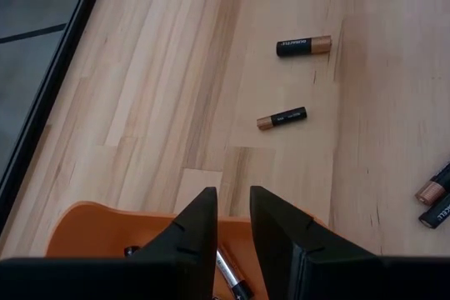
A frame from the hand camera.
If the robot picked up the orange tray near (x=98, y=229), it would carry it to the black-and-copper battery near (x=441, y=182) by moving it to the right in the frame.
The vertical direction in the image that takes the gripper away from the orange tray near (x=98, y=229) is up.
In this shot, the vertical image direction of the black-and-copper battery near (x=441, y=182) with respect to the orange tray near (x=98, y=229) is up.
